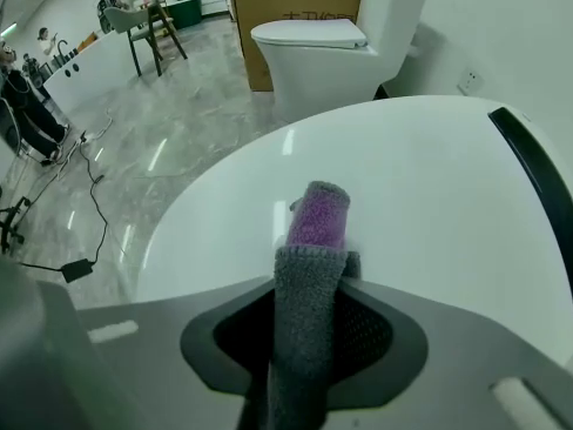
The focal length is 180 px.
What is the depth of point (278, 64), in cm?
60.8
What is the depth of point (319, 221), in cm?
9.4
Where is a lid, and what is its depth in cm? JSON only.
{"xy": [309, 33], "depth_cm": 53.2}
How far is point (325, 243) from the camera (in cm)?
9.1
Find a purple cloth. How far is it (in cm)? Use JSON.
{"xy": [319, 223], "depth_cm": 9.4}
